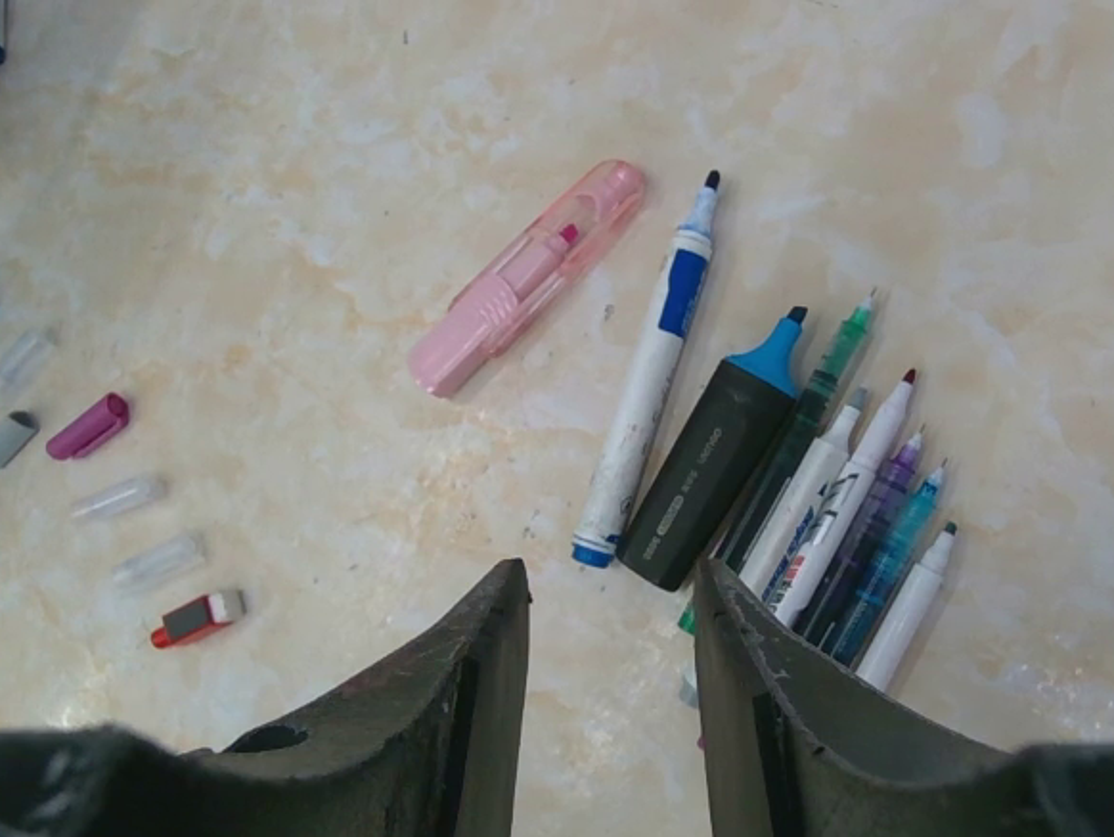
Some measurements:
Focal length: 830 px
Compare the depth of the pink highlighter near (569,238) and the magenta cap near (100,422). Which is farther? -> the magenta cap
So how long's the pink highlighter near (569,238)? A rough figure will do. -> 0.11 m
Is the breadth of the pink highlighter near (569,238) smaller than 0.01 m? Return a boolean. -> false
